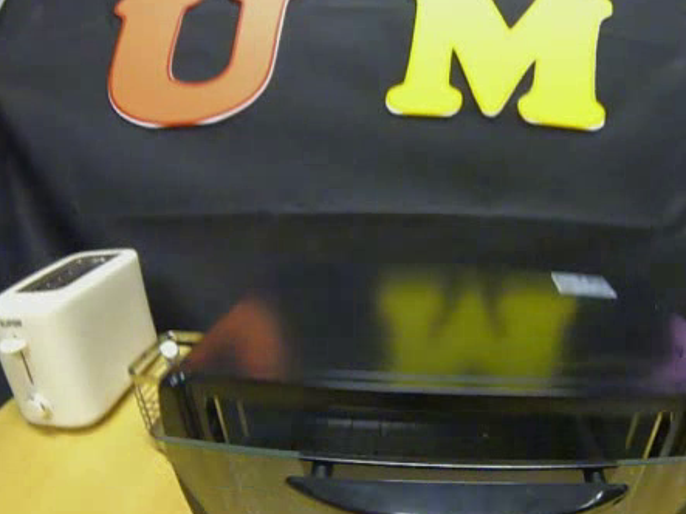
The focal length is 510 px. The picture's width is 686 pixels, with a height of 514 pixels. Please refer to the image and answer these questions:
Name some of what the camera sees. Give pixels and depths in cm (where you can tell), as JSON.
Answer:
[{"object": "white toaster", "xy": [67, 335]}, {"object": "dark door handle", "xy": [456, 499], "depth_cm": 15.7}, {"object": "wire basket", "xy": [154, 381]}]

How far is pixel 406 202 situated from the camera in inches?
26.92

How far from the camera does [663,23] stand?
581mm

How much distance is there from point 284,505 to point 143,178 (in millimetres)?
641

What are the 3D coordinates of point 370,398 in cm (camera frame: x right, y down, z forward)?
(1.0, 6.8, 20.4)

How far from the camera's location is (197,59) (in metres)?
0.67

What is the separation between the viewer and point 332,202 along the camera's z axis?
69.4cm

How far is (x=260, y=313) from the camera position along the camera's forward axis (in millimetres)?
304

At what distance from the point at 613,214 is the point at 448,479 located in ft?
2.03

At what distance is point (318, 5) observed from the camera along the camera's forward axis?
0.65 meters

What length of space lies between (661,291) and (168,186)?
77.1 cm

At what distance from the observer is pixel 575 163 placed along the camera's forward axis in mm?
644

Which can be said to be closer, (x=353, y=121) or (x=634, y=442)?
(x=634, y=442)

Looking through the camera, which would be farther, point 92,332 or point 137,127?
point 137,127

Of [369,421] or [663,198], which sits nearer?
[369,421]

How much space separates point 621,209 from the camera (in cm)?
63.9

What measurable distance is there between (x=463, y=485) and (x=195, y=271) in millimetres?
625

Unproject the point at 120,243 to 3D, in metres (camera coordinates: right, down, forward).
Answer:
(-0.352, -0.037, 0.719)
